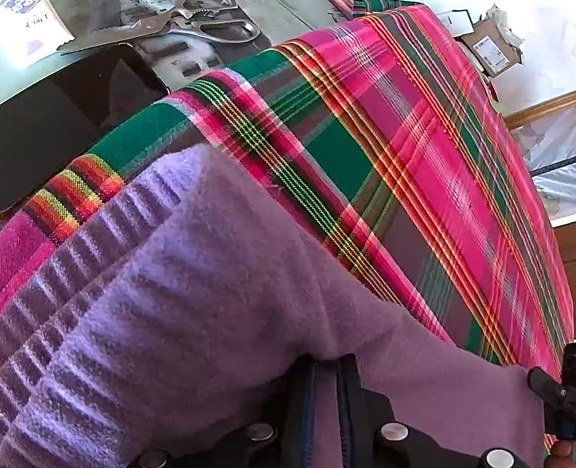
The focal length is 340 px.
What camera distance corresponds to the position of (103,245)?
0.274ft

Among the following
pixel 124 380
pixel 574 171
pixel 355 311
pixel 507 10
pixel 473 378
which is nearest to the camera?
pixel 124 380

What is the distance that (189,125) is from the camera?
0.126 m

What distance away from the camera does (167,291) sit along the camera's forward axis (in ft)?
0.200

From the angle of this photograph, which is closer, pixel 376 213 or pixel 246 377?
pixel 246 377

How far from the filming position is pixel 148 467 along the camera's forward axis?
2.33 inches

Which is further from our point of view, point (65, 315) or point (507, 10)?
point (507, 10)

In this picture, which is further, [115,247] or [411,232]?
[411,232]

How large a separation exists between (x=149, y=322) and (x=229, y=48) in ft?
1.085

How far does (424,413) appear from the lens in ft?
0.460

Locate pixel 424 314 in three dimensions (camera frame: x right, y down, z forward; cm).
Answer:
(7.9, 4.6, 18.3)

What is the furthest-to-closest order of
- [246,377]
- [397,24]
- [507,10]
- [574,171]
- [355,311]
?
[574,171] > [507,10] > [397,24] > [355,311] > [246,377]

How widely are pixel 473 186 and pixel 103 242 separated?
300 mm

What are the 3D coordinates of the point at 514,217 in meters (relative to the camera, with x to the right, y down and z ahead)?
(0.278, -0.028, 0.358)

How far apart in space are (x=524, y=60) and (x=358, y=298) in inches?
55.13

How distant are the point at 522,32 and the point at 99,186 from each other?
1422mm

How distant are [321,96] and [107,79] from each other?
0.571 ft

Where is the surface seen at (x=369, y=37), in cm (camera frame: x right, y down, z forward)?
(6.0, -16.2, 24.0)

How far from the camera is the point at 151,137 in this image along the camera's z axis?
11.6 cm

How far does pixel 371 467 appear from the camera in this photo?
0.204 ft

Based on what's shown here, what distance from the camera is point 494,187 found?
328 millimetres

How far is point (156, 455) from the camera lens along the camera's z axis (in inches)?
2.49

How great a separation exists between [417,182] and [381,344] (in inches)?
5.11
